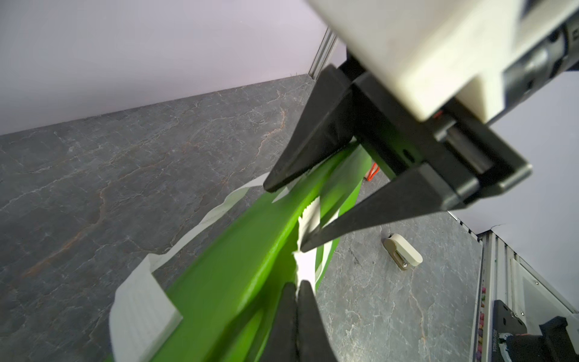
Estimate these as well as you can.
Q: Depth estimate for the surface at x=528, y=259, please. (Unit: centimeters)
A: 58.2 centimeters.
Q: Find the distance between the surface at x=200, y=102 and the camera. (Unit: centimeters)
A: I'd estimate 44.1 centimeters.
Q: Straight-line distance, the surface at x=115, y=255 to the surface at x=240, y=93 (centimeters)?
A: Roughly 39.3 centimeters in a straight line.
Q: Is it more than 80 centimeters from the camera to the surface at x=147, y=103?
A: No.
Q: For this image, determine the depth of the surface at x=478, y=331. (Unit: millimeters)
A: Close to 395 millimeters.
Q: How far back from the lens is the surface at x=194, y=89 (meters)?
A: Depth: 0.438 meters.
